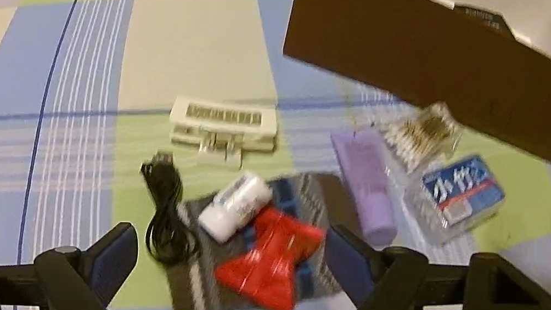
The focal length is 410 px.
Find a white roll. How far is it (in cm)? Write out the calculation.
Pixel: (236, 204)
Endpoints: (207, 233), (262, 179)
Apparent size = √((262 − 207)² + (233 − 179)²) = 77 px
Real size ≈ 4.9 cm
Depth = focal length × real size / apparent size = 410 × 4.9 / 77 = 26.1 cm
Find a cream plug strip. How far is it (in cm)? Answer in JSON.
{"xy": [224, 124], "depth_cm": 32.4}
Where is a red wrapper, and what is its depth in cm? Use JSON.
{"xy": [271, 265], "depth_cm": 23.3}
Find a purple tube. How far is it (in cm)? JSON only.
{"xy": [366, 188], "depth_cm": 29.9}
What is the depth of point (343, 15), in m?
0.35
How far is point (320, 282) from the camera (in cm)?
25.4
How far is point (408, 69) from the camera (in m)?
0.36
